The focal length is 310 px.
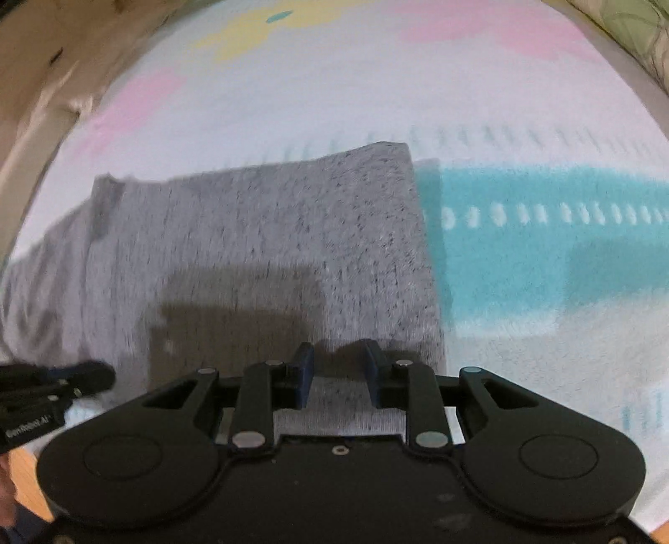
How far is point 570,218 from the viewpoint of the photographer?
0.602ft

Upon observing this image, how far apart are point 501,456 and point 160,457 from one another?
0.214 ft

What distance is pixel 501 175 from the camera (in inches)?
8.20

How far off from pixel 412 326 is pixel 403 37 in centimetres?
38.6

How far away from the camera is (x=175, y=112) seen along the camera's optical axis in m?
0.354

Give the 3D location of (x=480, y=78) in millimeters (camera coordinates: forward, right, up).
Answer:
(258, 148, 218)

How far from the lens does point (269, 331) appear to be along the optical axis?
16.1 cm

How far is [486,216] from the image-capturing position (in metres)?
0.197

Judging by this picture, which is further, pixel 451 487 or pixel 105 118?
pixel 105 118

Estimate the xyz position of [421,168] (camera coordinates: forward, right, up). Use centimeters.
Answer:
(22.4, 6.1, 8.8)

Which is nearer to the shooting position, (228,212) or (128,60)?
(228,212)

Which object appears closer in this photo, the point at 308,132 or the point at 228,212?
the point at 228,212

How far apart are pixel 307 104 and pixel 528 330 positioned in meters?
0.287

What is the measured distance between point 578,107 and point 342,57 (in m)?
0.285

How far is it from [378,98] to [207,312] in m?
0.250

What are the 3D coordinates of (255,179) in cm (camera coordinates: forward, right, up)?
(19.4, -5.7, 6.8)

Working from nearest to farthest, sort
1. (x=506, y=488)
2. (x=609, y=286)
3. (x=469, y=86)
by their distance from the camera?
(x=506, y=488), (x=609, y=286), (x=469, y=86)

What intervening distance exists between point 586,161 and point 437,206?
15.8 cm

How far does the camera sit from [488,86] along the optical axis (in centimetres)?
25.1

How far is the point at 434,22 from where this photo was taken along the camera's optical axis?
324mm

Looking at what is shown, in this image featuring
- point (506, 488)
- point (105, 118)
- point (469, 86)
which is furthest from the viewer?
point (105, 118)

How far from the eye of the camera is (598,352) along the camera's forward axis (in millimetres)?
146

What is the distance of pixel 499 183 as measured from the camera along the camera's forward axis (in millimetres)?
206
